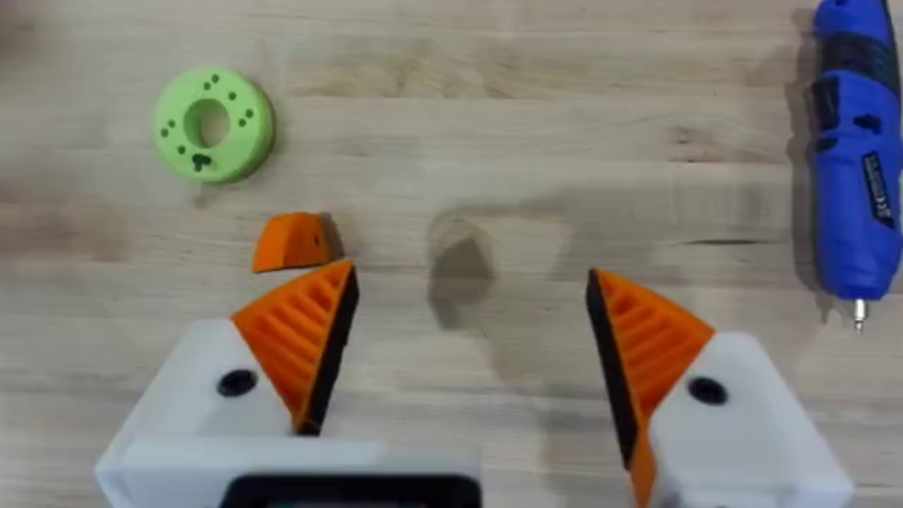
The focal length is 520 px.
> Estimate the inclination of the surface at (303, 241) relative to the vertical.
7°
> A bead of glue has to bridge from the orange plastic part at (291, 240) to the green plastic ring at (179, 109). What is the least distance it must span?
6 cm
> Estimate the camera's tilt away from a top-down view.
6°
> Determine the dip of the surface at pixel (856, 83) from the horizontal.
19°
